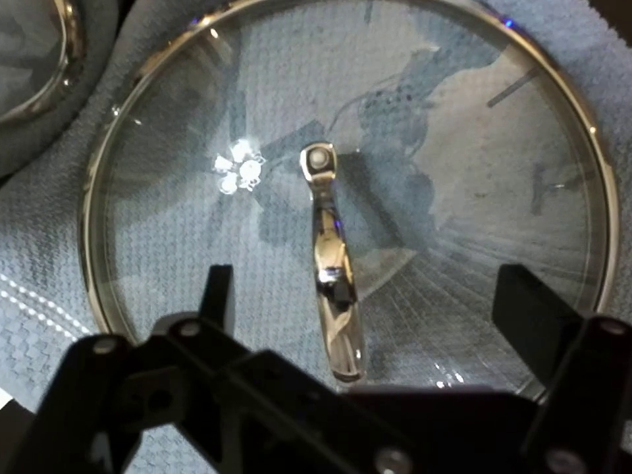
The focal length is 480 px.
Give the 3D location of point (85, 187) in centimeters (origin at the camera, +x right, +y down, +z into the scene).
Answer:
(-11.8, -2.5, 23.9)

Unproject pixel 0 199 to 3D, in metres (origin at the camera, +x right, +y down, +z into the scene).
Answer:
(-0.164, -0.020, 0.239)

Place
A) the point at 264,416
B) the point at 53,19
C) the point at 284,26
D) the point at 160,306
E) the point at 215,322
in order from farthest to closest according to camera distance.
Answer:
the point at 160,306 > the point at 284,26 > the point at 53,19 > the point at 215,322 > the point at 264,416

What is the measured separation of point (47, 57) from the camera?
19.0 cm

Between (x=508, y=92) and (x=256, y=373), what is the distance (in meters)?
0.195

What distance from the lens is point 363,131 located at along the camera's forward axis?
0.237 meters

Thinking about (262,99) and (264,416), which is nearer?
(264,416)

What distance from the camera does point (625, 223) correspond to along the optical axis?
0.240 meters

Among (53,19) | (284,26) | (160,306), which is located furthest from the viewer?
(160,306)

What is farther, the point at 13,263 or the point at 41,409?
the point at 13,263

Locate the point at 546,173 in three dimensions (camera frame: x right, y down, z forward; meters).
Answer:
(0.109, -0.030, 0.239)

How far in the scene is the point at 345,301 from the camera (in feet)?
0.606

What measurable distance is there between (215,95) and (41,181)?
0.100 m

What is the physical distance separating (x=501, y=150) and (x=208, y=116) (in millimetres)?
142

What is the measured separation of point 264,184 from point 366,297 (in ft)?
0.260

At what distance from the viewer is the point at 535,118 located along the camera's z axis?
23.4 centimetres

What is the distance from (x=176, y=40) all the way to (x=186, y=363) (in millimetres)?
175

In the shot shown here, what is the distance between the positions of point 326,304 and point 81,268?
140 mm

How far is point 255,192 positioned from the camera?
0.797 feet

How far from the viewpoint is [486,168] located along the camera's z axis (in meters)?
0.240

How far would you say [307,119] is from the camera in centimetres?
23.5

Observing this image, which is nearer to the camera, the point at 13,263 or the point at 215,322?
the point at 215,322

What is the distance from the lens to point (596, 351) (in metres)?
0.108
